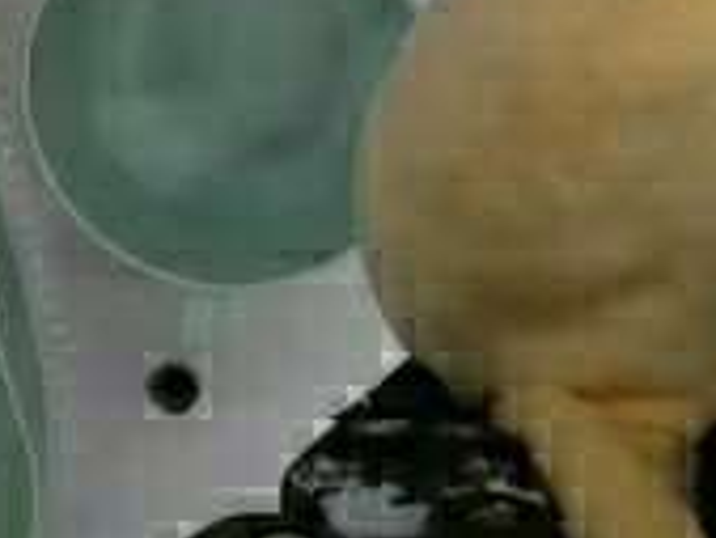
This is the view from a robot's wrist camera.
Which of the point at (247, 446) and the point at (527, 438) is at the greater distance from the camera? the point at (247, 446)
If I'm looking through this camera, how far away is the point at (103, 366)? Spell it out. eighteen inches
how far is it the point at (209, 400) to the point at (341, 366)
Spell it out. two inches
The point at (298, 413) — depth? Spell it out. eighteen inches
